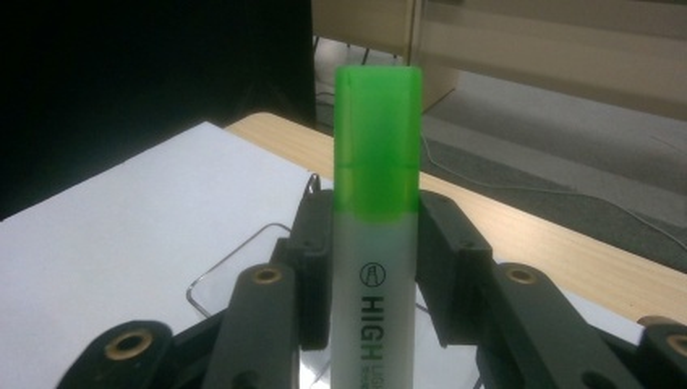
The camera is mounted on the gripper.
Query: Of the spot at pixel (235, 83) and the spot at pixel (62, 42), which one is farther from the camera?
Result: It would be the spot at pixel (235, 83).
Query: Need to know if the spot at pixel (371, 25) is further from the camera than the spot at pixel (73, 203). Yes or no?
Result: yes
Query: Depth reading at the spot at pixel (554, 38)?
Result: I'd estimate 1.244 metres.
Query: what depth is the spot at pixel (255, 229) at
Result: Approximately 0.337 metres.
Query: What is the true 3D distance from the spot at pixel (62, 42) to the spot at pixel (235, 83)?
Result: roughly 0.429 metres
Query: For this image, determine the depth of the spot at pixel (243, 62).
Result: I'd say 1.012 metres.
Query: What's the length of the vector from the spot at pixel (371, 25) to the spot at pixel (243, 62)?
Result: Estimated: 0.664 metres.
